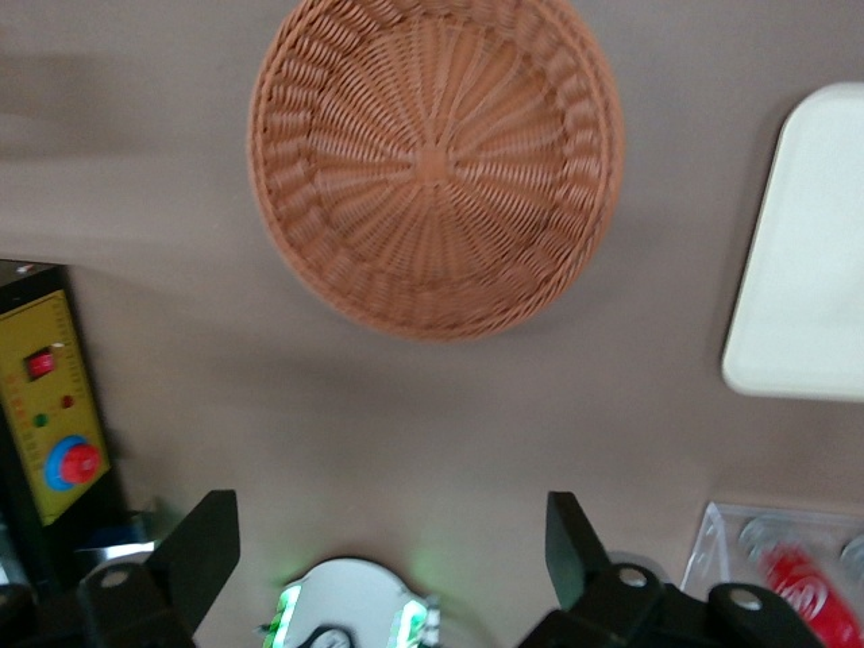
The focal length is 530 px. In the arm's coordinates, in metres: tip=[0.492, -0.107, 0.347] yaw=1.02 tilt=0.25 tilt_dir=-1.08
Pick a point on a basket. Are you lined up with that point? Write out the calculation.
Basket: pixel (436, 141)
Spot straight below the gripper: (467, 248)
Gap right in the picture ≈ -0.026 m
Gap up in the picture ≈ 0.093 m
Picture right, in the arm's axes = (cos(yaw), sin(yaw)) = (cos(1.02), sin(1.02)) = (0.523, 0.852)
Picture up, in the arm's axes = (-sin(yaw), cos(yaw)) = (-0.852, 0.523)
Move = gap right × picture right + gap up × picture up = -0.026 × (0.523, 0.852) + 0.093 × (-0.852, 0.523) = (-0.093, 0.026) m
Goal = tip + move = (0.492, -0.107) + (-0.093, 0.026) = (0.399, -0.081) m
Length of the move = √((-0.093)² + 0.026²) = 0.097 m
Lined up (within 0.02 m)? 0.097 ≥ 0.02, so no
